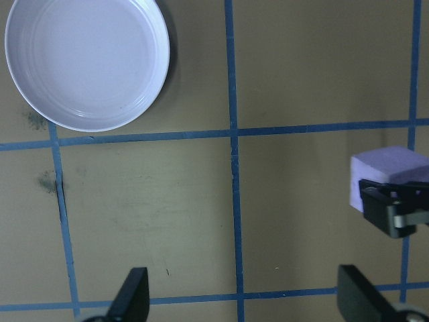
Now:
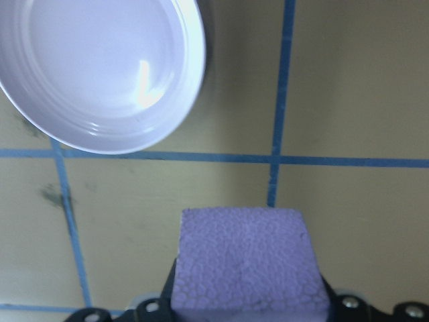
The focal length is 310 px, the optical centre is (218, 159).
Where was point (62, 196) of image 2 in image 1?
[55, 182]
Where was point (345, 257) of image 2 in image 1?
[307, 221]
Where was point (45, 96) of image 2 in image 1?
[47, 91]
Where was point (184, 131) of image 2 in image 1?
[158, 115]
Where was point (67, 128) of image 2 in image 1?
[64, 115]
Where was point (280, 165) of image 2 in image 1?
[238, 137]
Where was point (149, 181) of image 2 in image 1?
[131, 161]
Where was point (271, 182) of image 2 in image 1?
[233, 154]
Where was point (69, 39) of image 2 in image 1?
[69, 47]
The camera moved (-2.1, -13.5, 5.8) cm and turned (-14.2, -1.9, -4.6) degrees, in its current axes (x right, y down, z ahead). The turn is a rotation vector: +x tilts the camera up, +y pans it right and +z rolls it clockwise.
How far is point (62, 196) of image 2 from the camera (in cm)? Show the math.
Same point in image 1: (55, 182)
Lens distortion: small
Without the rotation = (55, 182) rotated by (14.2, 1.9, 4.6) degrees = (67, 92)
Parallax in y = 92 - 196 = -104 px
Pixels from centre = 92 - 159 = -67 px
Depth = (focal length * move down - pixels from centre * move ahead) / parallax = (310 * (-13.5) - (-67) * 5.8) / (-104) = (-4185 - (-388.6)) / (-104) = -3796.4 / (-104) = 36.5 cm
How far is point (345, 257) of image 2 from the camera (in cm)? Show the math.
Same point in image 1: (307, 221)
Lens distortion: small
Without the rotation = (307, 221) rotated by (14.2, 1.9, 4.6) degrees = (314, 151)
Parallax in y = 151 - 257 = -106 px
Pixels from centre = 151 - 159 = -8 px
Depth = (focal length * move down - pixels from centre * move ahead) / parallax = (310 * (-13.5) - (-8) * 5.8) / (-106) = (-4185 - (-46.4)) / (-106) = -4138.6 / (-106) = 39.0 cm
